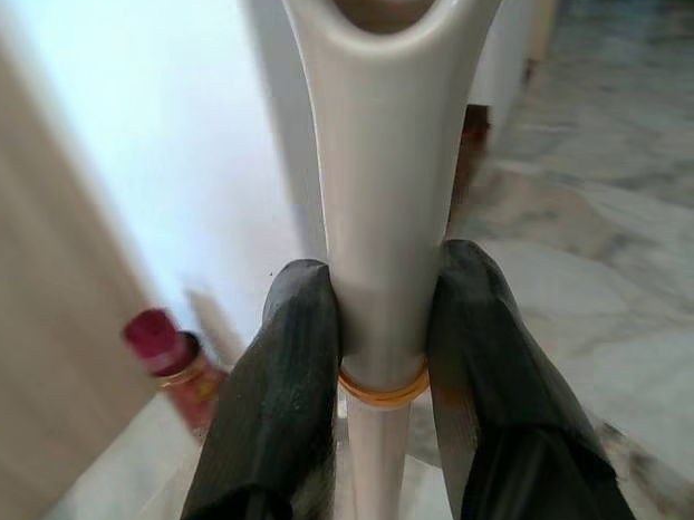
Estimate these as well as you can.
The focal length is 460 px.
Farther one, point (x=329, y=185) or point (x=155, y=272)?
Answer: The more distant is point (x=155, y=272).
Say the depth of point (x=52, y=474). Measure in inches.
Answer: Its depth is about 32.5in.
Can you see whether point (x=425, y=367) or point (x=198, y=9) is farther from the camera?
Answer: Point (x=198, y=9), I'd say.
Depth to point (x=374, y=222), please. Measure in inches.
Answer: That's 2.8in.
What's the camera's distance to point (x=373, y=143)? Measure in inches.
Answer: About 2.4in from the camera.
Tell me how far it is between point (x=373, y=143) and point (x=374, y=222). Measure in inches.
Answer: Approximately 0.5in.
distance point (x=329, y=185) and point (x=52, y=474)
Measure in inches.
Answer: Approximately 39.5in.
